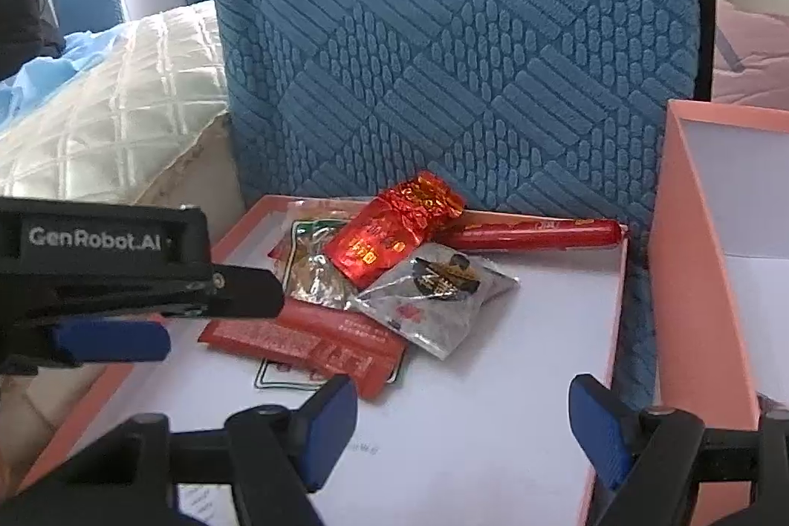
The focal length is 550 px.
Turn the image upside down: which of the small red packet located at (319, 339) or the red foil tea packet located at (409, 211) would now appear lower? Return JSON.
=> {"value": "the red foil tea packet"}
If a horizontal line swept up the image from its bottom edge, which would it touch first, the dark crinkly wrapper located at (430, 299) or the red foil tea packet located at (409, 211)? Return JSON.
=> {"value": "the dark crinkly wrapper"}
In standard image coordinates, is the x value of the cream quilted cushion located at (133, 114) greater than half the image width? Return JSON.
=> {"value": "no"}
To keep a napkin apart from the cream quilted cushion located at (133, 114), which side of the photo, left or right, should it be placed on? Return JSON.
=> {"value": "right"}
